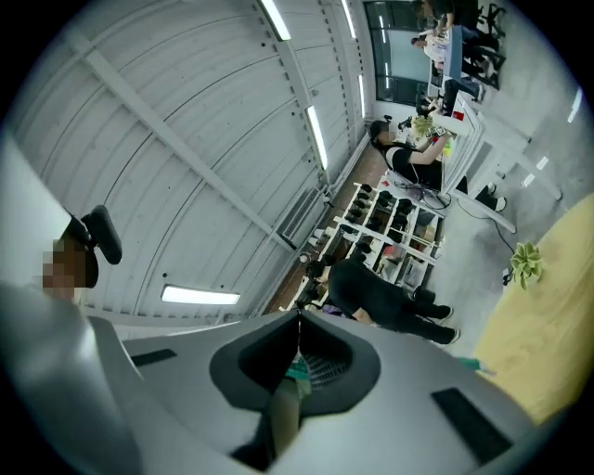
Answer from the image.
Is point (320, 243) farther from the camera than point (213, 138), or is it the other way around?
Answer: point (320, 243)
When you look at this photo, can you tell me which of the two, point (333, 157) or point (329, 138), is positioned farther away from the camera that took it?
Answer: point (333, 157)
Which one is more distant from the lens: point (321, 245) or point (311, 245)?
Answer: point (311, 245)
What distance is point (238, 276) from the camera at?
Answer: 253 cm
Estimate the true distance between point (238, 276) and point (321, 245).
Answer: 174 cm
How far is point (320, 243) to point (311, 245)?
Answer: 51 cm
